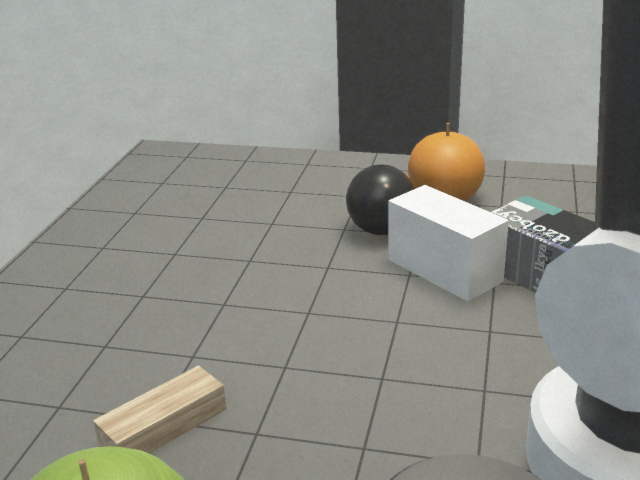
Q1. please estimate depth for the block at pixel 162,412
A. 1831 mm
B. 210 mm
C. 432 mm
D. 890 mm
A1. C.

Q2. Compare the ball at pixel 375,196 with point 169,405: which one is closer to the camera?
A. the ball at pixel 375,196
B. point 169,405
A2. B.

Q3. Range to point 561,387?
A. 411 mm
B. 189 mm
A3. A.

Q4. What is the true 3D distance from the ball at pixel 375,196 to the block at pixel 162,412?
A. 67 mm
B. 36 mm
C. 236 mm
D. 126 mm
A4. C.

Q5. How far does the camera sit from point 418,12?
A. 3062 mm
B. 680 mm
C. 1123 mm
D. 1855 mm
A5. D.

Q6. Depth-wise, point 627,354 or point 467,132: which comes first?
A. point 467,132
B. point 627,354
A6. B.

